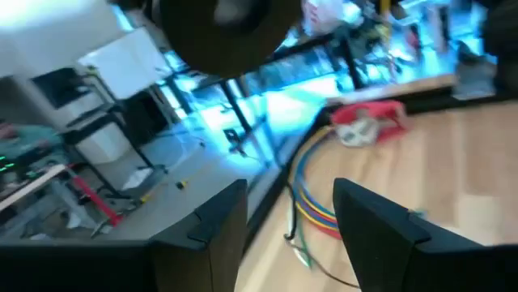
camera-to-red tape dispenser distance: 19.5 inches
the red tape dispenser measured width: 3.3 inches
